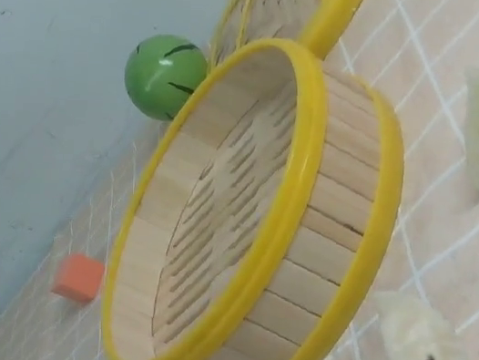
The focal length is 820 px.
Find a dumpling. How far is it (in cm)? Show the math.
Location: (417, 333)
Opposite edges: (386, 355), (460, 340)
Span in pixels = √((460 − 386)² + (355 − 340)²) = 76 px
Real span ≈ 3.1 cm
Depth = focal length × real span / span in pixels = 820 × 3.1 / 76 = 33.4 cm
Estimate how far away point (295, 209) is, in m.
0.40
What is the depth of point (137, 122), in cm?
87.3
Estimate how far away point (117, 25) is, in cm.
80.5
